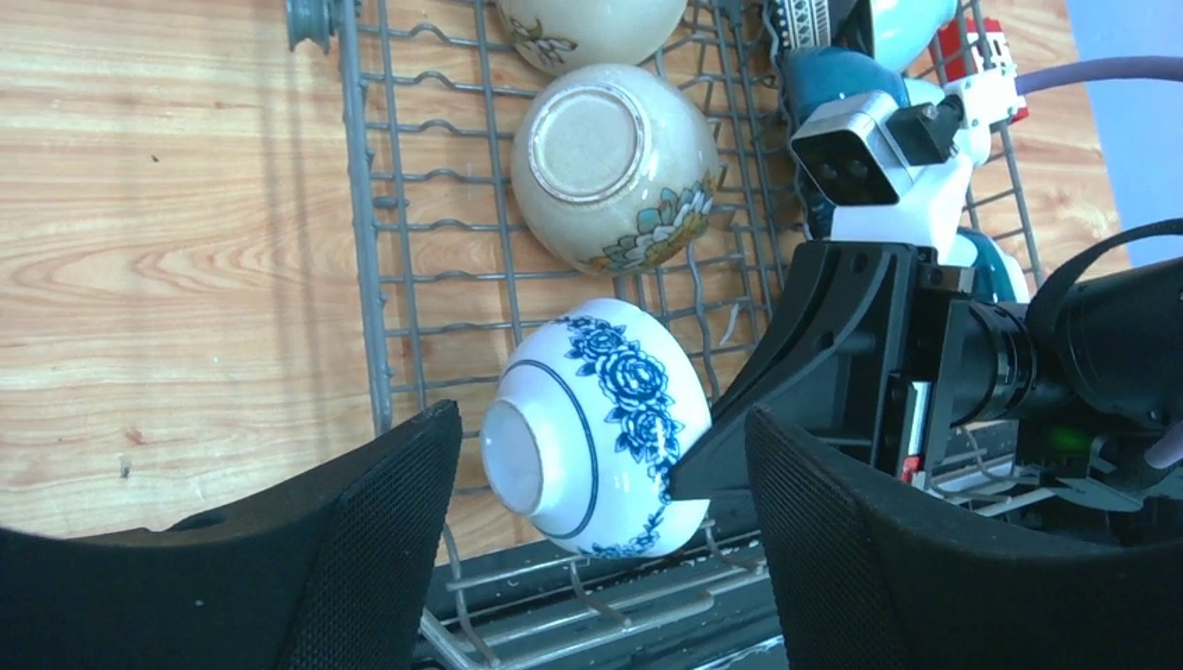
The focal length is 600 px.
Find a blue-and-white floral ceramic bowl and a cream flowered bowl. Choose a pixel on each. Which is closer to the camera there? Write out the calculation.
Blue-and-white floral ceramic bowl: pixel (597, 415), depth ≈ 22.5 cm
Cream flowered bowl: pixel (614, 168), depth ≈ 28.4 cm
Compare the depths: 22.5 < 28.4
Closer to the camera: blue-and-white floral ceramic bowl
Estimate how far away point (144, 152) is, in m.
0.288
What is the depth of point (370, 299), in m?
0.230
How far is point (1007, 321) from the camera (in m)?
0.255
